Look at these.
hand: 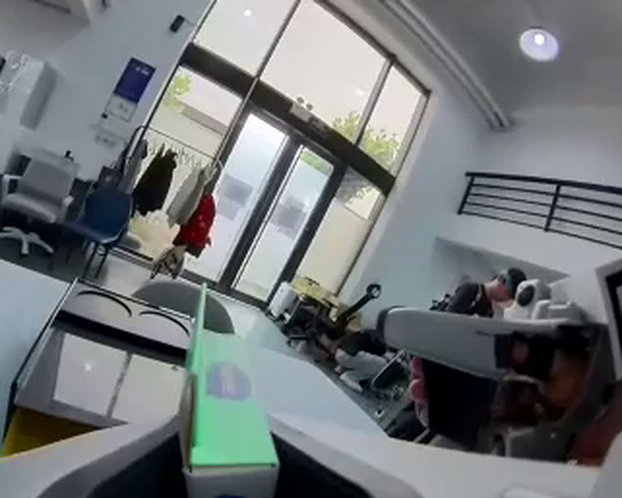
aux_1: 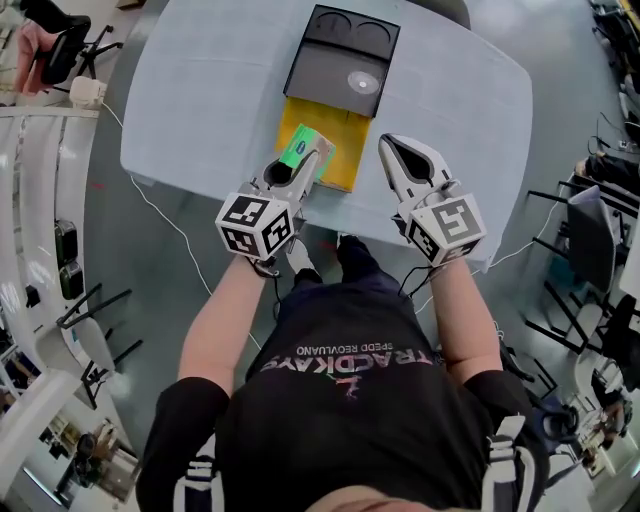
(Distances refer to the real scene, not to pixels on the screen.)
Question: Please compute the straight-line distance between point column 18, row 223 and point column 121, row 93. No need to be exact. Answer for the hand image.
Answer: Around 1.8 meters

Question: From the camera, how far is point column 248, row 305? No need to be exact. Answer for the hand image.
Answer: Around 4.1 meters

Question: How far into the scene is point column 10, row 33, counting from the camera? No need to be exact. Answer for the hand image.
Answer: Around 1.7 meters

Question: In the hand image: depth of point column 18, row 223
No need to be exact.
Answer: Around 1.9 meters

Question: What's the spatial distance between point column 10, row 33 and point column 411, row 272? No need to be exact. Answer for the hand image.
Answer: Around 6.4 meters

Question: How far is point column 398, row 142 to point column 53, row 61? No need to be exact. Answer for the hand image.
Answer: Around 4.9 meters

